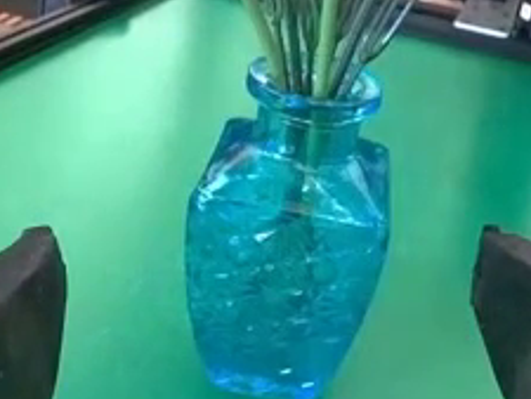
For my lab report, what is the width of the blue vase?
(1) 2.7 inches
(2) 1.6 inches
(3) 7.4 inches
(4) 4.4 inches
(1) 2.7 inches
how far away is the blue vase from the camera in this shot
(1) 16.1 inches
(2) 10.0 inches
(2) 10.0 inches
